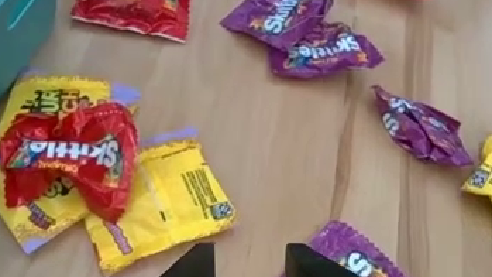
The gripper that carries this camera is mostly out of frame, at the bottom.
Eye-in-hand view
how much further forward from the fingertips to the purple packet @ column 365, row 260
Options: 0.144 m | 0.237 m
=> 0.144 m
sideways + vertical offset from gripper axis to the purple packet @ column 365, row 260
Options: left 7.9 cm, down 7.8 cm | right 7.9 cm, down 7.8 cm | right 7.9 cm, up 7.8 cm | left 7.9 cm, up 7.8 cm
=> right 7.9 cm, down 7.8 cm
